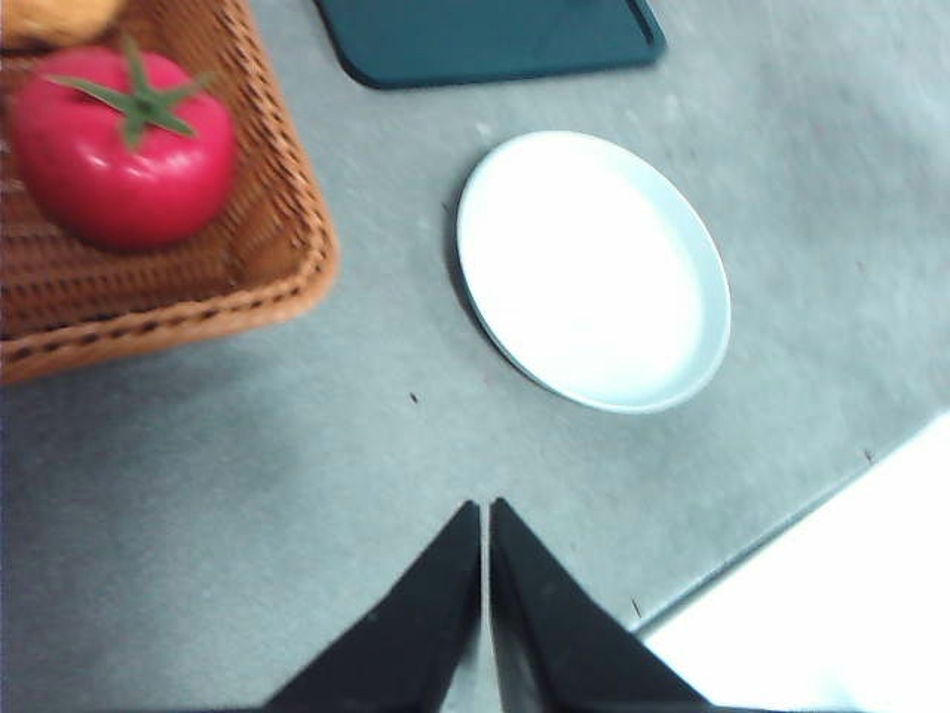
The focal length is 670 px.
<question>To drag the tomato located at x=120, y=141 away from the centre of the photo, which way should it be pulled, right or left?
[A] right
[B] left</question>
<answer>[B]</answer>
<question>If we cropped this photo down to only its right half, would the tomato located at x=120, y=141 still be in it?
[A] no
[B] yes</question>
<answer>[A]</answer>
